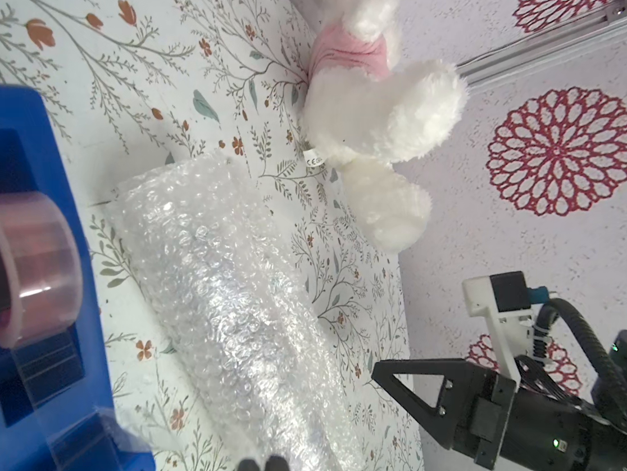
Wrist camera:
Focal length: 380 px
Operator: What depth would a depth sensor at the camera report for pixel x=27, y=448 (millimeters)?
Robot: About 107 mm.
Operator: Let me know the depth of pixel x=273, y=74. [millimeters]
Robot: About 398 mm.
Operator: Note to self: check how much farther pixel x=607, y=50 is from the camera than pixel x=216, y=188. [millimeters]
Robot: About 459 mm.
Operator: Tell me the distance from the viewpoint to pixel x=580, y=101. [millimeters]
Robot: About 709 mm.
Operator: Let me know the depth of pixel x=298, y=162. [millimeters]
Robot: About 412 mm.
